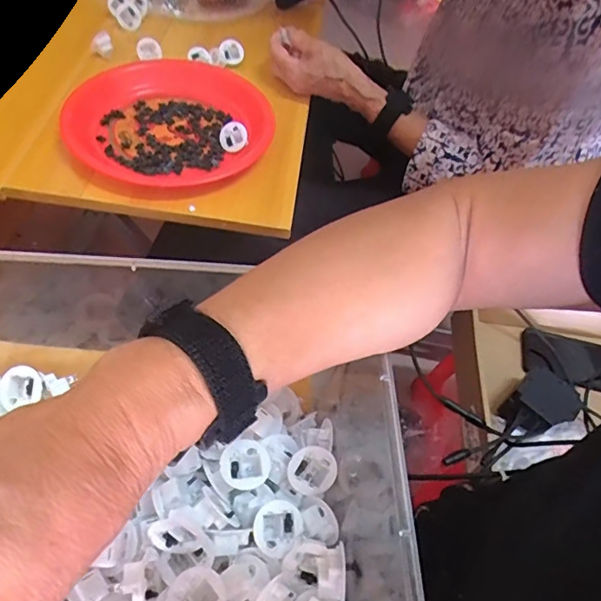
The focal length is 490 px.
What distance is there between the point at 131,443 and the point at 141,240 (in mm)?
682

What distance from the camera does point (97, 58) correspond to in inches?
26.48

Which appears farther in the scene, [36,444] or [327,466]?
[327,466]

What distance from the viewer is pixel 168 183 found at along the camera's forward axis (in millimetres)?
530

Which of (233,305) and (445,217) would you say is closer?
(233,305)

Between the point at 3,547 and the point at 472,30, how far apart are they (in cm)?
70.7

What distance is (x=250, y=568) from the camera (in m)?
0.30

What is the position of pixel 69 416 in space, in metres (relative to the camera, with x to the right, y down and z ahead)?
(-0.080, 0.040, 0.172)

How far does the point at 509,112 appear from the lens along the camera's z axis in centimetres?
54.7

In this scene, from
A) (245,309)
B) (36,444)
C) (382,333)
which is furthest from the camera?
(382,333)

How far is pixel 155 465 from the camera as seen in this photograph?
18.0 cm

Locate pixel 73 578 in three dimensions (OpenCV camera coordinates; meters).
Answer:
(-0.072, 0.088, 0.157)

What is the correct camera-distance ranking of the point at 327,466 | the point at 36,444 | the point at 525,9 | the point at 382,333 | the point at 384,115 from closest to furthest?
the point at 36,444
the point at 382,333
the point at 327,466
the point at 525,9
the point at 384,115

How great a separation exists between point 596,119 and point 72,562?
2.166 feet

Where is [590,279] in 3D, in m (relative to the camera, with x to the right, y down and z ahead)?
(0.132, -0.010, 0.226)

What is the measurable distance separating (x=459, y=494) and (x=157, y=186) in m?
0.43

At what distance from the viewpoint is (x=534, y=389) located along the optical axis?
2.107 feet

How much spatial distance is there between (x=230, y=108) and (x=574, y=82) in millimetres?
389

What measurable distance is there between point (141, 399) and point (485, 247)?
7.22 inches

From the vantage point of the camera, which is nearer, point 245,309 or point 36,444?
point 36,444

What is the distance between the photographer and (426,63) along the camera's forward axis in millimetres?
777

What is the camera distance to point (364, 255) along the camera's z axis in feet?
0.82

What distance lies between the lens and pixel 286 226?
1.698ft
